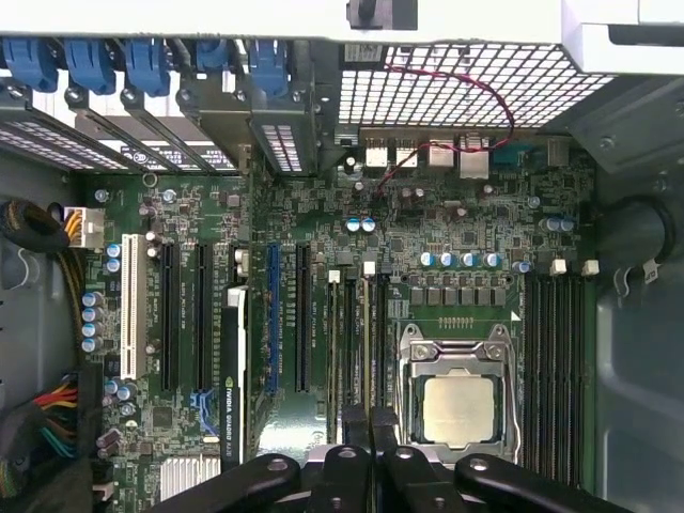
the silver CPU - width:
0.044m
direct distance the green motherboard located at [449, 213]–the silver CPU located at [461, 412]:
0.123m
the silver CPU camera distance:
0.258m
